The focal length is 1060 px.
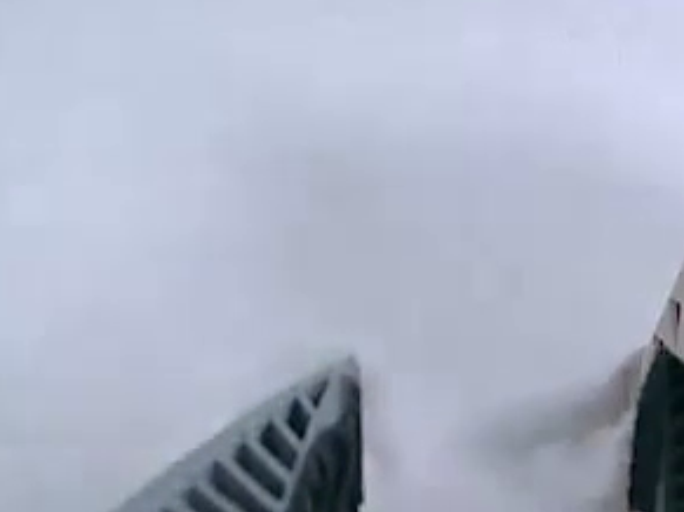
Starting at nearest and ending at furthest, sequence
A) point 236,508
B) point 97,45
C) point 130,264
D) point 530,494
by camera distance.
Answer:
point 236,508 → point 530,494 → point 130,264 → point 97,45

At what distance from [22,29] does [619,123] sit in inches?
8.21

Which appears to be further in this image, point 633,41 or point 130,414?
point 633,41

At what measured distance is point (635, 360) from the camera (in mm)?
296

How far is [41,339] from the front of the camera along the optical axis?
29.4 cm

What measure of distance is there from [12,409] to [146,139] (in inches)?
3.92

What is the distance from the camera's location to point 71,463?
0.272 metres

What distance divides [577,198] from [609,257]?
0.025 meters

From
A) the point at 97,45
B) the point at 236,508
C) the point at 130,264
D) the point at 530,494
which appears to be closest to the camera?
the point at 236,508

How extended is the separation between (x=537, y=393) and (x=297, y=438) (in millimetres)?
183

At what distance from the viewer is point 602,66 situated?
375mm

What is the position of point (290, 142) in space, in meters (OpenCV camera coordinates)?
(-0.017, -0.037, 0.344)

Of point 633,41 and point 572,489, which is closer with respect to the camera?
point 572,489

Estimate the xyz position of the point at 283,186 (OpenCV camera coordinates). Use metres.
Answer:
(-0.018, -0.022, 0.332)

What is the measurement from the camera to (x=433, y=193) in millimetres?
332

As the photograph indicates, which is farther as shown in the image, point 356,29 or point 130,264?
point 356,29

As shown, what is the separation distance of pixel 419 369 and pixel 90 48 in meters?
0.167

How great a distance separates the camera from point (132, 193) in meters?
0.327

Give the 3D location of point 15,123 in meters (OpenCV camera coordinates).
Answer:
(-0.103, -0.042, 0.344)

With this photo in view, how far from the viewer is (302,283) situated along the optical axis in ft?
1.012

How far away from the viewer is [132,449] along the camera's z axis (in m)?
0.274

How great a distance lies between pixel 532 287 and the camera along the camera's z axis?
12.22 inches

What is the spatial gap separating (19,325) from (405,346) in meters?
0.104
